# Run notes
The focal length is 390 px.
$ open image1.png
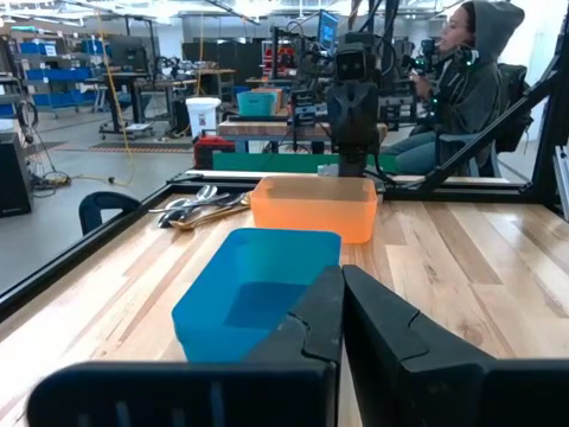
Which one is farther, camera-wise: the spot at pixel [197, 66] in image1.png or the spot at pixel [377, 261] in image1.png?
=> spot at pixel [197, 66] in image1.png
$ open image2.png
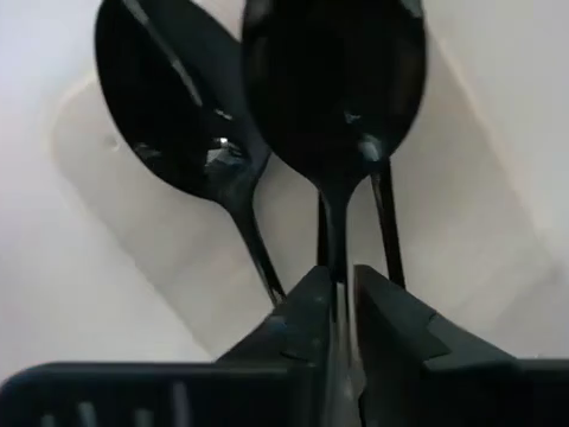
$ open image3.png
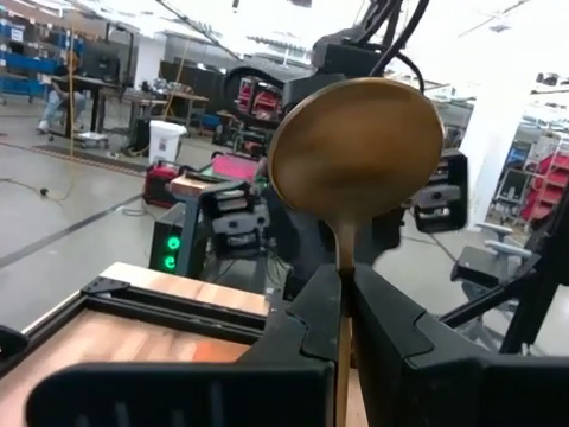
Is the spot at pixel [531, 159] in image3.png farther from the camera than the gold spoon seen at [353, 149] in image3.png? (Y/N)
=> Y
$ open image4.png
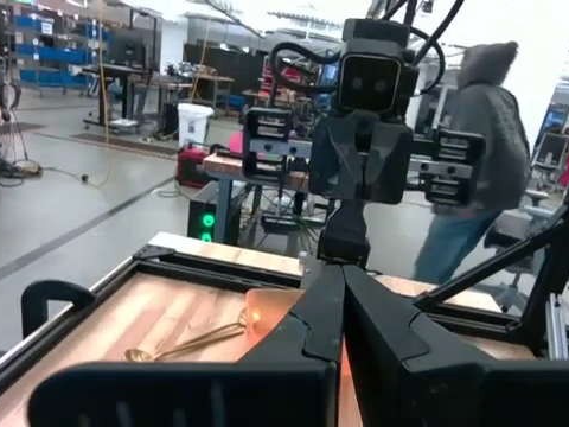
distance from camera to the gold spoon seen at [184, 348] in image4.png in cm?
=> 55.4
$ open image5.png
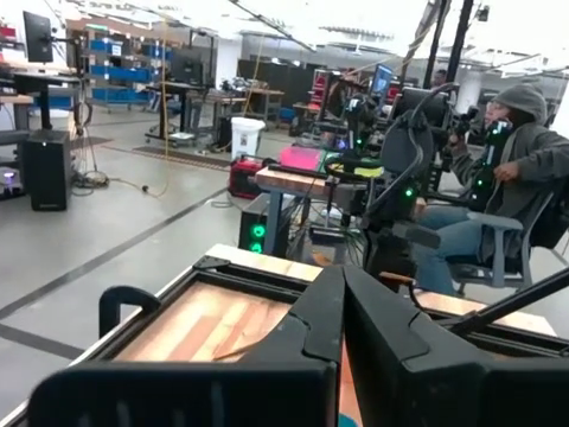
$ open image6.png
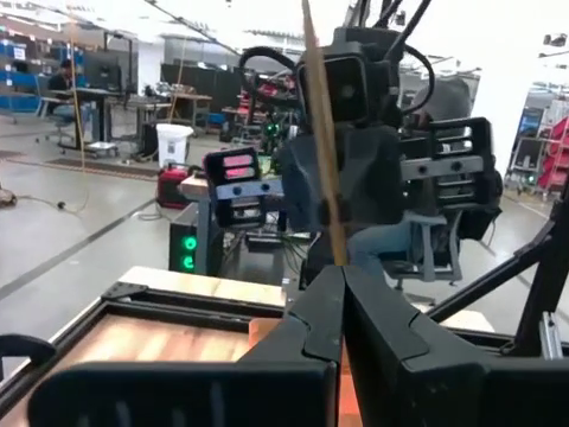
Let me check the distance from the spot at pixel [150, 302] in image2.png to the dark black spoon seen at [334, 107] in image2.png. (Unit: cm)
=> 7.9
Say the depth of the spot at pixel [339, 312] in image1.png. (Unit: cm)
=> 7.4
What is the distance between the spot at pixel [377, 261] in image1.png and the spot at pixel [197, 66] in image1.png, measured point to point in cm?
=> 496.2
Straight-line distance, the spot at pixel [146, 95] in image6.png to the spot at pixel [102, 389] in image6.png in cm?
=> 567.0
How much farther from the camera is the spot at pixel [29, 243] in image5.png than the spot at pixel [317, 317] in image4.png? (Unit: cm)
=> 268.9
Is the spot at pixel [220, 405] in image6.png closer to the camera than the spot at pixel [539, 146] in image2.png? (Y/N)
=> Y
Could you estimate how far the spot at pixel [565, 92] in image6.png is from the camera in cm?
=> 483.0
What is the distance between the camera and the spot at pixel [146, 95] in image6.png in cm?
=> 517.9
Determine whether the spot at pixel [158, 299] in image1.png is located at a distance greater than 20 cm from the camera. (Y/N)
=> Y
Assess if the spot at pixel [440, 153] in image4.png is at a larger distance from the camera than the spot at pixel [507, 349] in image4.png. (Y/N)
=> N
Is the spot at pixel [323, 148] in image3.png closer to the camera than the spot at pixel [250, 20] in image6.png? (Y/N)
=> Y
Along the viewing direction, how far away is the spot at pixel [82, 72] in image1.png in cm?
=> 506.8
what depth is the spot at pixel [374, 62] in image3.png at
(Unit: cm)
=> 29.5
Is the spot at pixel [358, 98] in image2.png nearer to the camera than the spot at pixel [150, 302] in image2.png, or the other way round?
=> spot at pixel [358, 98] in image2.png
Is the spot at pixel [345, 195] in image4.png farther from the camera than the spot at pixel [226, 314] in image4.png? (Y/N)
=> N
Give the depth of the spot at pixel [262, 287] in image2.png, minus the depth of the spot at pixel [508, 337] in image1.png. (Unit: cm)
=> -24.0
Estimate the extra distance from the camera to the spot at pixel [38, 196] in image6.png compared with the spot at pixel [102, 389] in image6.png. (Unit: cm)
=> 395.3
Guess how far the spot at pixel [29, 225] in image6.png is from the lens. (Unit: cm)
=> 329.9
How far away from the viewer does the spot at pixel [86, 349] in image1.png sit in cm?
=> 36.8
